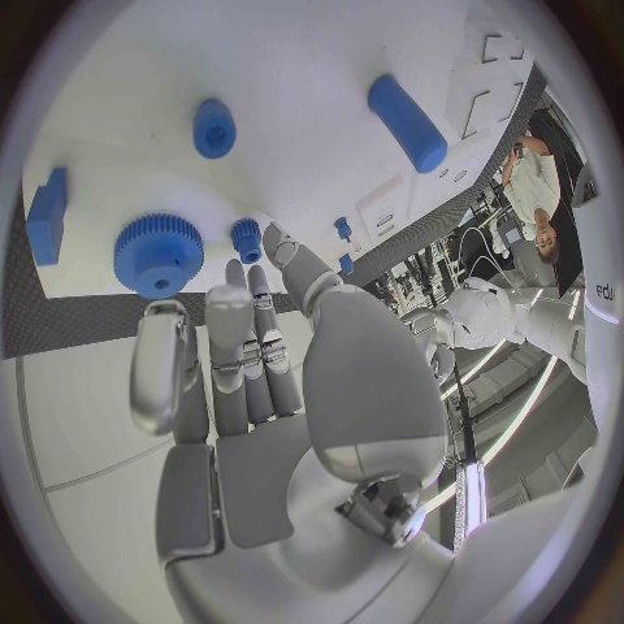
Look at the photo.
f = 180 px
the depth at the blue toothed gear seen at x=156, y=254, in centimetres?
7.6 cm
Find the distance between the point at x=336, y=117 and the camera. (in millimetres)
69 mm
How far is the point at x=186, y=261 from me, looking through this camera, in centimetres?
9.9 cm
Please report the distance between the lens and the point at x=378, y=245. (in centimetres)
31.8 cm
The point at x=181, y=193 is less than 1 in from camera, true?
No
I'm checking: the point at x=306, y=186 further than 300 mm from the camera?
No
